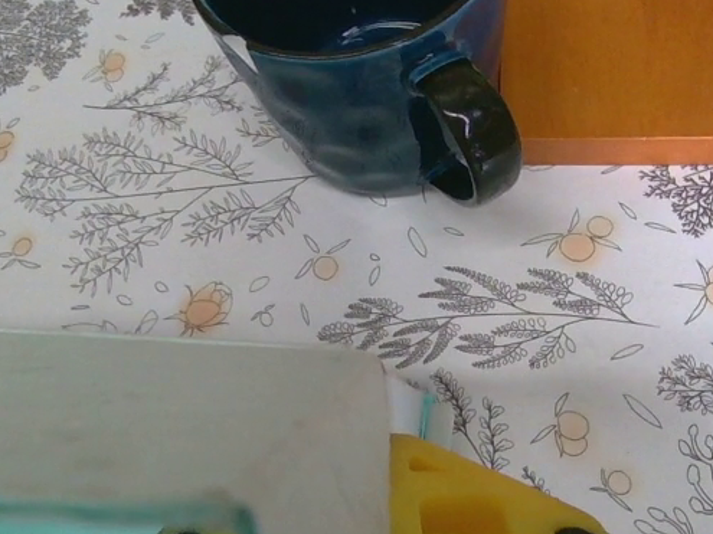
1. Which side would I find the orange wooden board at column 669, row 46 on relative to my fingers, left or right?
Hmm, right.
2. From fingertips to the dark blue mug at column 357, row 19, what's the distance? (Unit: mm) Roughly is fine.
185 mm away.
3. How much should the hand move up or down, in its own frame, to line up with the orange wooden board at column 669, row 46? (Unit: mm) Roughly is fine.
That's 55 mm up, gripper frame.
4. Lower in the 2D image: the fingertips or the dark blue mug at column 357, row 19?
The fingertips are lower in the 2D image.
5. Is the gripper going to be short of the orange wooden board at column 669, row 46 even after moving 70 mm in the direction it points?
Yes
